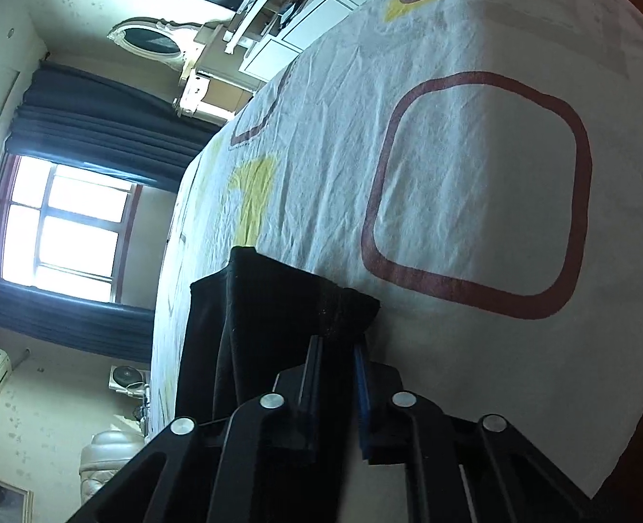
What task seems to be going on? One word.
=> Folding
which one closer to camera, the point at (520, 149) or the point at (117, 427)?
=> The point at (520, 149).
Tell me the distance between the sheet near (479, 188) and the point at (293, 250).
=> 5.3 inches.
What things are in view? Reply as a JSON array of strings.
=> ["black gripper", "black cloth", "patterned bed sheet", "window", "dark curtains", "wall", "white drawers", "picture frame"]
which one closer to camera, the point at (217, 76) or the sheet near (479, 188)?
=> The sheet near (479, 188).
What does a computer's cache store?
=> Frequently or recently used data
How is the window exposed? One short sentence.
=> The window is overexposed, with bright daylight washing out the view outside.
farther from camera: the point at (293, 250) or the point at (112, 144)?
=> The point at (112, 144).
